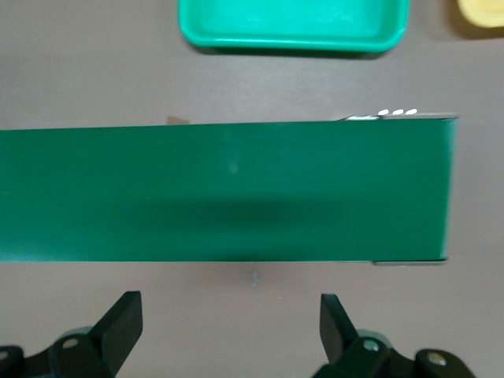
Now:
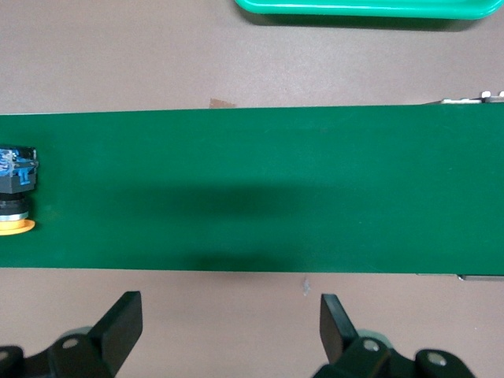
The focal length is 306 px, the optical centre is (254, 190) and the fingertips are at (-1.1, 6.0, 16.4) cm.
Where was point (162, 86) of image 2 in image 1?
[126, 105]
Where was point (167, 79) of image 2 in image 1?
[130, 99]
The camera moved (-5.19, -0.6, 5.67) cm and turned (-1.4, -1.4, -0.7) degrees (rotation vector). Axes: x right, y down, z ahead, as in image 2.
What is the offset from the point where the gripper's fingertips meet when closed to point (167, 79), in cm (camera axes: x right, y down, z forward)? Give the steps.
In image 1: (130, 99)
Lens distortion: small
Corrected for the turn = (130, 99) rotated by (1.4, 1.4, 0.7) degrees = (139, 90)
Disparity in x = 139 - 167 = -28 px
Pixels from centre = 139 - 254 = -115 px
Depth = (focal length * move right - pixels from centre * move ahead) / disparity = (306 * (-5.19) - (-115) * 5.67) / (-28) = (-1588.14 - (-652.05)) / (-28) = -936.09 / (-28) = 33.4 cm
Right of the camera ~ -9.6 cm
Down from the camera ~ -12.3 cm
From the fingertips = (right, down, depth) - fingertips = (-9.6, -12.3, 33.4) - (-1.1, 6.0, 16.4) = (-8.5, -18.3, 17.0) cm
If I closed now, would that point be between the fingertips? no
